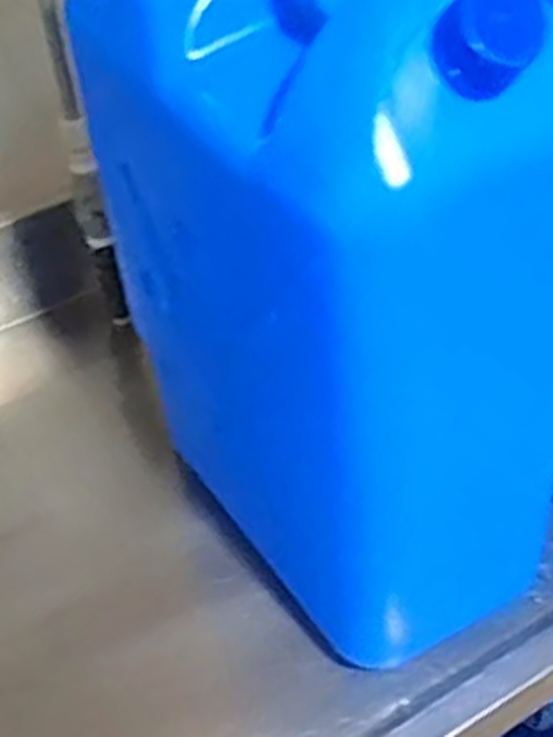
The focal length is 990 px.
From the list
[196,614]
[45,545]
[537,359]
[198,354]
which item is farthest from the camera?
[45,545]

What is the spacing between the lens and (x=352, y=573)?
64.6 centimetres

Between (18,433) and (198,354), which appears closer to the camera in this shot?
(198,354)

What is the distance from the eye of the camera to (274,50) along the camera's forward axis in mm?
535

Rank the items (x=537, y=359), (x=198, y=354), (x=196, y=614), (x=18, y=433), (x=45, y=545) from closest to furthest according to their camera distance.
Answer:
(x=537, y=359) → (x=198, y=354) → (x=196, y=614) → (x=45, y=545) → (x=18, y=433)

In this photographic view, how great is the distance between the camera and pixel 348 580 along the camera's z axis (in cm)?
64.8

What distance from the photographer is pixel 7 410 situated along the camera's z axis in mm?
982

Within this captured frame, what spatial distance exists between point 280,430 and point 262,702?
19.1 centimetres

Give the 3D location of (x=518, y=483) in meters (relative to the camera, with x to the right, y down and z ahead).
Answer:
(0.151, 0.072, 0.614)

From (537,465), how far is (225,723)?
270 mm

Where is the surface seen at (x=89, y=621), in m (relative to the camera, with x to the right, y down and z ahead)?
(-0.148, 0.199, 0.763)

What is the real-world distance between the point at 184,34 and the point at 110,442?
571 mm

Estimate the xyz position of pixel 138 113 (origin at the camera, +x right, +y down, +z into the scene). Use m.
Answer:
(-0.075, -0.136, 0.575)

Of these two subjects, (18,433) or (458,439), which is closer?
(458,439)

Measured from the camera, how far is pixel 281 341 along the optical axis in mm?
606

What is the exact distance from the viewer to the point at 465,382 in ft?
1.926

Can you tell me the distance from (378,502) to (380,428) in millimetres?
51

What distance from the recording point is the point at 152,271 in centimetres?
65.8

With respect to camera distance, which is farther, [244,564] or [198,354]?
[244,564]

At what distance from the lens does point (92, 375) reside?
1028 mm

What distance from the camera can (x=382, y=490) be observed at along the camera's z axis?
62.4cm

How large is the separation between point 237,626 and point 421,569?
0.154 metres

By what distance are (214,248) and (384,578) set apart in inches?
9.40
